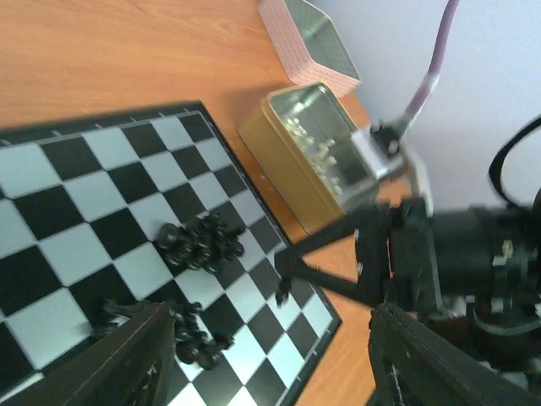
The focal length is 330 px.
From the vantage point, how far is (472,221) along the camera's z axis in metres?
0.19

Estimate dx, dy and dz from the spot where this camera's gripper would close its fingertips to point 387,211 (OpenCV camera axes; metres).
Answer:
(0.072, -0.031, 0.107)

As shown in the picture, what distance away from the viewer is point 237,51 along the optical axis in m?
0.47

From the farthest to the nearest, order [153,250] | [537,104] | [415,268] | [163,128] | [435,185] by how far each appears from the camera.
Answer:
[435,185] > [537,104] > [163,128] > [153,250] > [415,268]

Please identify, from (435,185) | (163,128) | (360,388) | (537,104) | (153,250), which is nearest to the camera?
(153,250)

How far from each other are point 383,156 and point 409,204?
5.6cm

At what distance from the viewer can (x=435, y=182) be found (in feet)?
2.36

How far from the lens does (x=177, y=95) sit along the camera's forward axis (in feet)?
1.17

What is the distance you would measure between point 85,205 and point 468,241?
243mm

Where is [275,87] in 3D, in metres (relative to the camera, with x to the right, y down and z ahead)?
(0.013, -0.178, 0.506)

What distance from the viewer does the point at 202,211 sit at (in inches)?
11.37

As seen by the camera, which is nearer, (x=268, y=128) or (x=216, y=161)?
(x=216, y=161)

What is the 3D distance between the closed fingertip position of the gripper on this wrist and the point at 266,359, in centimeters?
19.5

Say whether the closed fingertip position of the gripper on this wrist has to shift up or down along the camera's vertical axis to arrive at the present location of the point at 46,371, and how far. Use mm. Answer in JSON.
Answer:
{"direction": "down", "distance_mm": 54}

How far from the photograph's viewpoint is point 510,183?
638mm

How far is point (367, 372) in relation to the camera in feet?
1.20

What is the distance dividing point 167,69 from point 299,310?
0.29 metres

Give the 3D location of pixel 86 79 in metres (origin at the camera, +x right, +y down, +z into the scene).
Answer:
(-0.159, -0.109, 0.287)

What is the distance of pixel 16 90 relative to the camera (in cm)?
24.3

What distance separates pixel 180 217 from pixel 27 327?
4.89 inches

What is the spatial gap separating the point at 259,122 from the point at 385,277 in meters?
0.24

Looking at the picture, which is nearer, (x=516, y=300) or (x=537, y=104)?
(x=516, y=300)

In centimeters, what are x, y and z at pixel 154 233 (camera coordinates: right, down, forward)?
(-8.6, 2.3, 24.9)

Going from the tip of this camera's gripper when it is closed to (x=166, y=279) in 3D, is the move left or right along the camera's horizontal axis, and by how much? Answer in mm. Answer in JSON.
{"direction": "left", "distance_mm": 75}

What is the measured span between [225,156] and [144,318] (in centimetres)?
27.2

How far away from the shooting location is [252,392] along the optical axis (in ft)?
0.81

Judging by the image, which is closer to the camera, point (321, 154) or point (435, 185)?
point (321, 154)
